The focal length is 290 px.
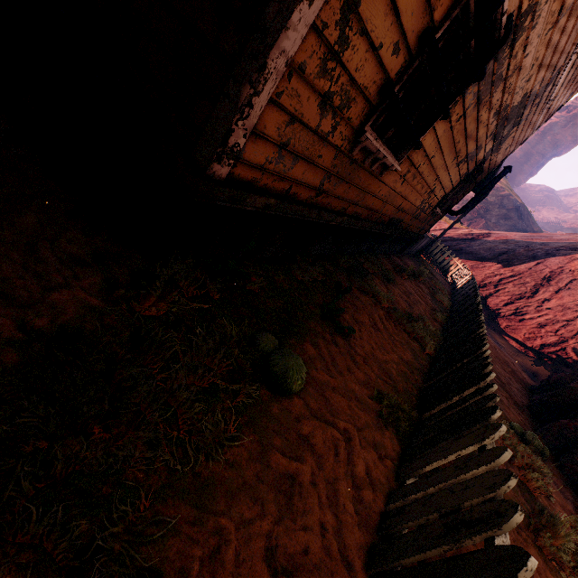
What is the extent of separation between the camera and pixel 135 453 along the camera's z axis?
148 centimetres

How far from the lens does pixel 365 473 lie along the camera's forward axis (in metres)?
2.35

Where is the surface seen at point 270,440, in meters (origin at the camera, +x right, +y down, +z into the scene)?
(-0.13, 1.07, 2.05)

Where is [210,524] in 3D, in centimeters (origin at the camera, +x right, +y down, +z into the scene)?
(-40, 122, 150)

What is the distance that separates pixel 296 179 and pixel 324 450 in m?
2.31

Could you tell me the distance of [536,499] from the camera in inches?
150

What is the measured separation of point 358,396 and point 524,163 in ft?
275

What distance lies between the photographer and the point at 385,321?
5008 millimetres

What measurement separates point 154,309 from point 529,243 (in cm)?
2183

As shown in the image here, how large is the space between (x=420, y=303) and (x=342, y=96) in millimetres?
6304

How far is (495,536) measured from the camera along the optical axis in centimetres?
143

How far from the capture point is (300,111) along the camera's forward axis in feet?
6.63

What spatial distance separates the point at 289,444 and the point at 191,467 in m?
0.75

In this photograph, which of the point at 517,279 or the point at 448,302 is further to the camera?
the point at 517,279

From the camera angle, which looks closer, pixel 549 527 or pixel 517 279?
pixel 549 527

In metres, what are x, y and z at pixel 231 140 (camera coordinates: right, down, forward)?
(-0.36, -0.94, 1.82)

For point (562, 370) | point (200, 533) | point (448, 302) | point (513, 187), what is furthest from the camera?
point (513, 187)

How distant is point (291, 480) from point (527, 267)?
17.7 m

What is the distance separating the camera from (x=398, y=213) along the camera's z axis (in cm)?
591

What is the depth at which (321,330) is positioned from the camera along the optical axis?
3.49 meters

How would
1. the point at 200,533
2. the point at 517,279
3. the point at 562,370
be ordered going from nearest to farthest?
the point at 200,533
the point at 562,370
the point at 517,279

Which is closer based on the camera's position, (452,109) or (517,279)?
(452,109)

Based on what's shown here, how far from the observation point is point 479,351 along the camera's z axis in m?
3.76
